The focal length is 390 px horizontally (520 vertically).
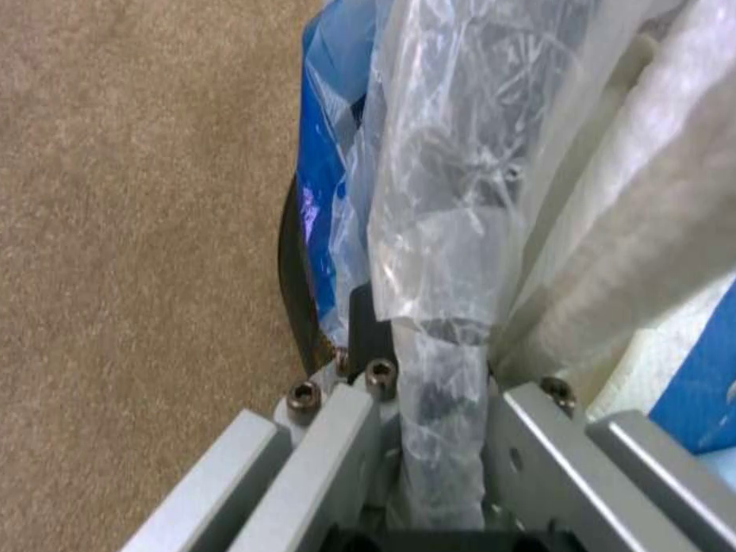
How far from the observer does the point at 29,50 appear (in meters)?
0.33

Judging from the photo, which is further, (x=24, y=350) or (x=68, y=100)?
(x=68, y=100)

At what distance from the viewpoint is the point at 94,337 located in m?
0.29

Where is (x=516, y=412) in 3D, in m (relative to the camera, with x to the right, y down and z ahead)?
(0.033, 0.023, 0.086)

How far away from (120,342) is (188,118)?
0.17 metres

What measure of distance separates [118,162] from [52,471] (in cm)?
19.0

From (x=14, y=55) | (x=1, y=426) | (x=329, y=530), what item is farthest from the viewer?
(x=14, y=55)

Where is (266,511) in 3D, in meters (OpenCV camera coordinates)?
(-0.017, 0.029, 0.064)

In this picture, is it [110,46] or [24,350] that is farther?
[110,46]

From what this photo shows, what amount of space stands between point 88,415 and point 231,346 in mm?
107

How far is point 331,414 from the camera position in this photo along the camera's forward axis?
0.08 meters

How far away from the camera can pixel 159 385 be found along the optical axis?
0.30 metres

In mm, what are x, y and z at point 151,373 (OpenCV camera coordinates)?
(-170, 57, 299)

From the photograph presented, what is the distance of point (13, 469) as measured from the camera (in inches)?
9.97

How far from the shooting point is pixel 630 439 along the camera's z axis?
0.08 metres

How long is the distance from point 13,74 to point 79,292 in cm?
15.9

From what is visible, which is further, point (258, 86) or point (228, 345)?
point (258, 86)

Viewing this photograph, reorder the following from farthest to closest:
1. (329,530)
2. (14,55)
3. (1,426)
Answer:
(14,55) > (1,426) > (329,530)

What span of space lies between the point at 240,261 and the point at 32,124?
18.7cm

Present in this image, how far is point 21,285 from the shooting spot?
0.928ft

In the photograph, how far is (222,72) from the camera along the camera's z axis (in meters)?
0.40

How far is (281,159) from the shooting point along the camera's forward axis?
39.4 cm

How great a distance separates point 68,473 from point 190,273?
137mm
